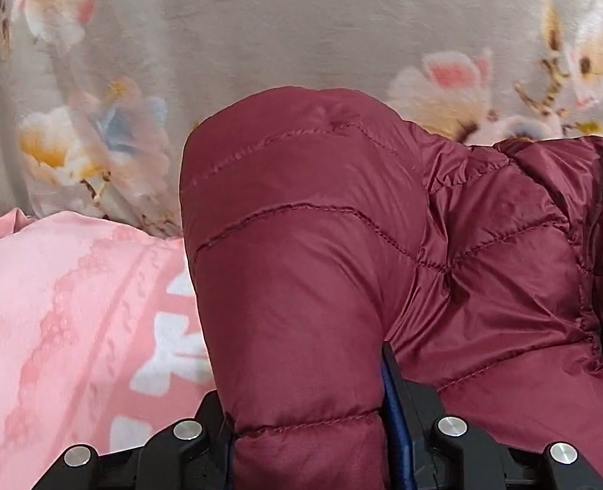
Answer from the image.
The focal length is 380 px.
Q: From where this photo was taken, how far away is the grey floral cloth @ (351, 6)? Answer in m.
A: about 0.369 m
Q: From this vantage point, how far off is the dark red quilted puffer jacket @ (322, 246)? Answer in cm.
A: about 11.2 cm
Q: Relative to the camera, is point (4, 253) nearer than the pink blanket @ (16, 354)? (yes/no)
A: no
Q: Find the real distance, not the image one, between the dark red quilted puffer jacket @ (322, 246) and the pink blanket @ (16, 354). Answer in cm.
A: about 39.9 cm
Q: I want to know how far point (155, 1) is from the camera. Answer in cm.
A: about 36.0 cm
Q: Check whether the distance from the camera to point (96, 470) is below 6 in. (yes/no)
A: yes
